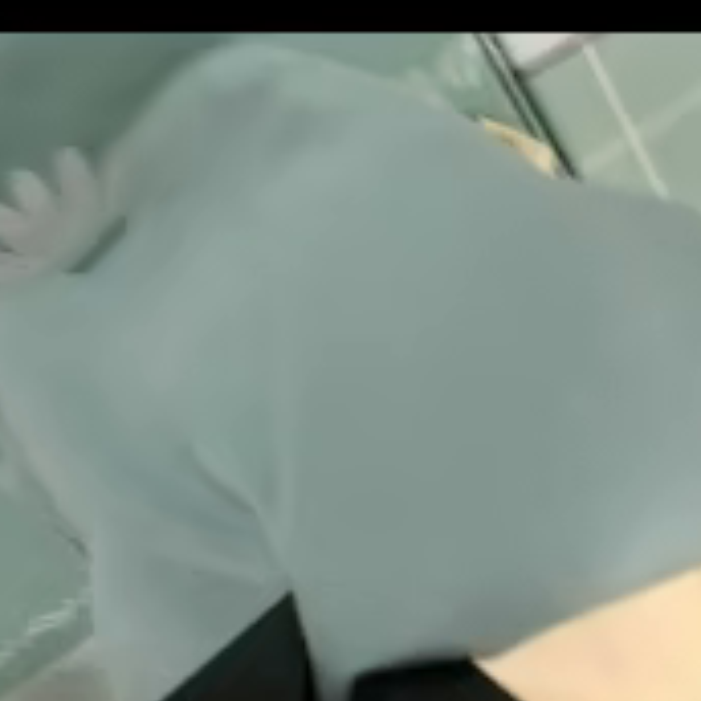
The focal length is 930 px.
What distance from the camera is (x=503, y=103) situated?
44.5 centimetres

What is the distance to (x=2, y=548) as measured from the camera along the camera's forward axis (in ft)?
1.486

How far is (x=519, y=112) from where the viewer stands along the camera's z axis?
44.7 centimetres

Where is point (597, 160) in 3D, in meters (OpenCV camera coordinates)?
(0.117, -0.090, 0.456)

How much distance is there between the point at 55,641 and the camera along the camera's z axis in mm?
466

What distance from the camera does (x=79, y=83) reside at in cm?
40.4

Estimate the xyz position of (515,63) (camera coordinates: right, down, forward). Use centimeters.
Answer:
(7.6, -13.1, 44.3)

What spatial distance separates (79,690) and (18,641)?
4.1 cm

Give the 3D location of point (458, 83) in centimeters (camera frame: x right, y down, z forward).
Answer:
(4.9, -12.2, 44.0)

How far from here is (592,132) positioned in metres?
0.453

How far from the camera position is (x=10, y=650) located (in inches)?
18.25

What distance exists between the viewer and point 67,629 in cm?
46.5

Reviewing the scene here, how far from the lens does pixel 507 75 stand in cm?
44.4
